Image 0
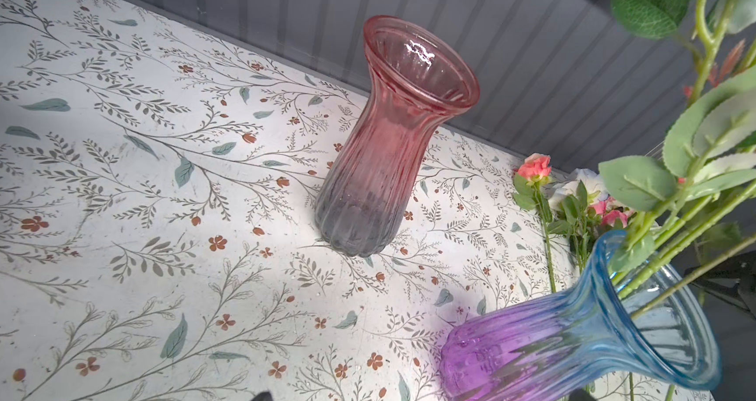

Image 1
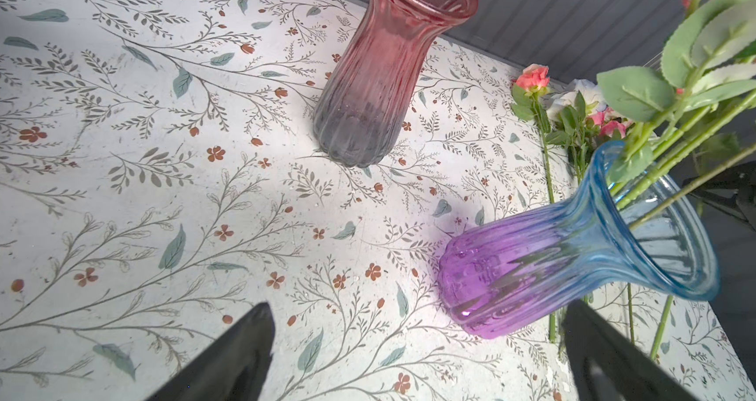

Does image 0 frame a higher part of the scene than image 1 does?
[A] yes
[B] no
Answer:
A
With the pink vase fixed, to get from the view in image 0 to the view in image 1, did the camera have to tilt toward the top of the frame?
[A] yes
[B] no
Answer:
B
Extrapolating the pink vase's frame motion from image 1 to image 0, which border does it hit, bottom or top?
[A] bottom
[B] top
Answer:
A
